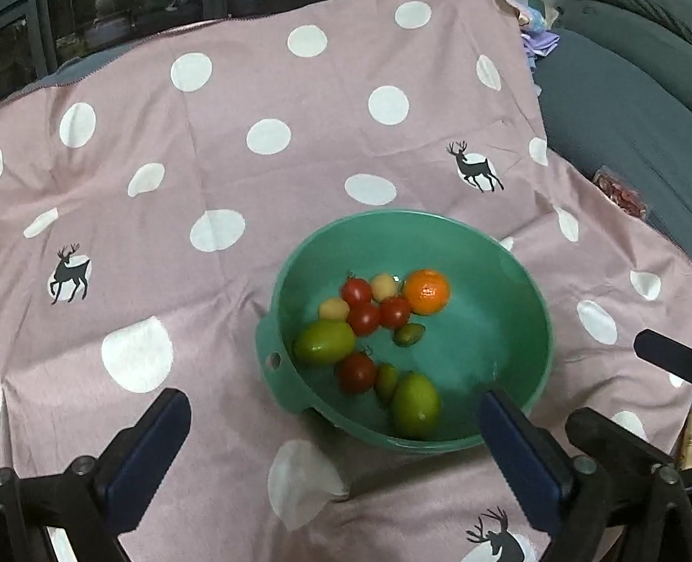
Question: Relative to the camera, is the spot at pixel (202, 442) farther off than the spot at pixel (563, 258)? Answer yes or no.
Answer: No.

Question: Say the depth of the spot at pixel (299, 349). Measure in centimetres. Roughly is fine. Answer in a sentence.
Answer: It's 25 centimetres away.

Question: How much more depth does the spot at pixel (247, 175) have than the spot at pixel (173, 274)? Measure in centimetres. Roughly is fine. Tell me briefly.
Answer: 11 centimetres farther.

Question: please estimate depth for the spot at pixel (189, 354)
Measure in centimetres. Roughly is fine. Tell me briefly.
Answer: Close to 27 centimetres.

